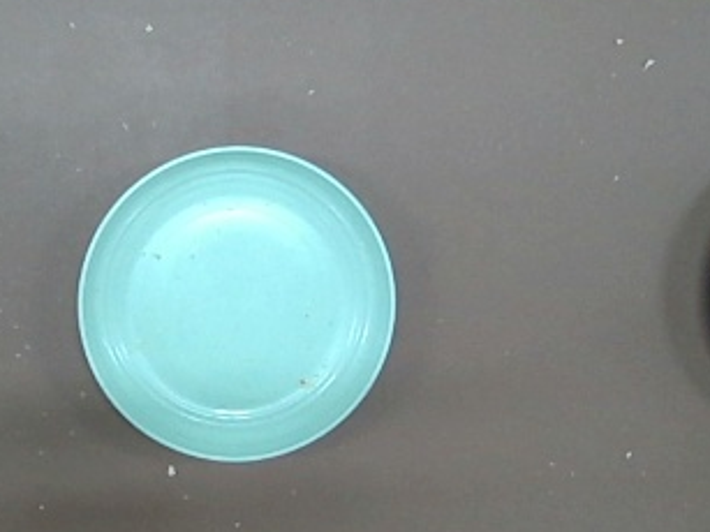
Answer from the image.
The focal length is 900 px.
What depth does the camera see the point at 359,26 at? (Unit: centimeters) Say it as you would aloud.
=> fifty-eight centimetres
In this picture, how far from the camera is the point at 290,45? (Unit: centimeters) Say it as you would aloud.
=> fifty-eight centimetres
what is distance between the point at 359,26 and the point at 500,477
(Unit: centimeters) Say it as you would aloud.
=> thirty-one centimetres
